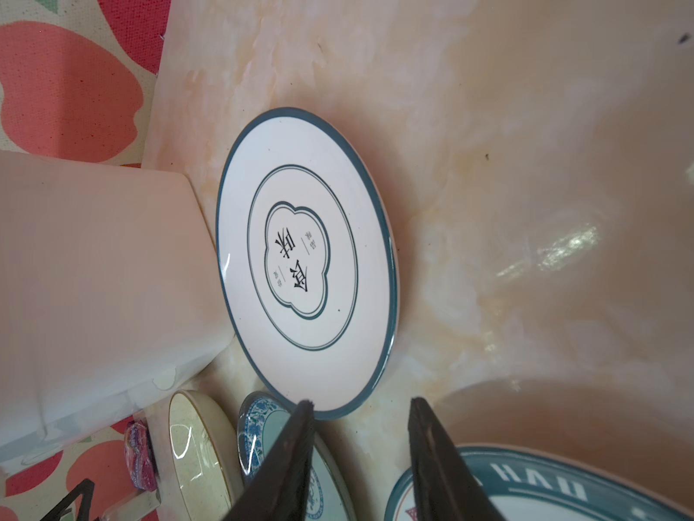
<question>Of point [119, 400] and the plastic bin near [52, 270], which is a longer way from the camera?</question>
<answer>point [119, 400]</answer>
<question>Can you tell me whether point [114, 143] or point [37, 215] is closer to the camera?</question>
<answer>point [37, 215]</answer>
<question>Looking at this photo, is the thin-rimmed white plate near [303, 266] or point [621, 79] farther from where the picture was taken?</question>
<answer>the thin-rimmed white plate near [303, 266]</answer>
